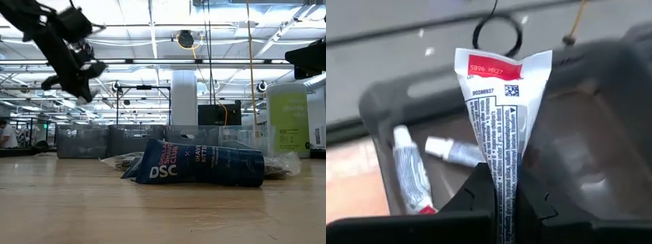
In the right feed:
Operator: Can you estimate how far the spot at pixel [404, 178] is from the white tube seen at [500, 102]? Give it in cm. Leave out the unit.
Robot: 17.3
Operator: Can you estimate how far the spot at pixel [409, 141] is from the spot at pixel [563, 86]? Give it in cm. Leave out the unit.
Robot: 20.0
Operator: Can you estimate how far the spot at pixel [411, 210] is from the spot at pixel [486, 130]? Give it in cm. Leave out the unit.
Robot: 16.3
Operator: Can you estimate how far the spot at pixel [424, 15] is from the spot at pixel [386, 28]? Give it in cm. Leave out the unit.
Robot: 28.3
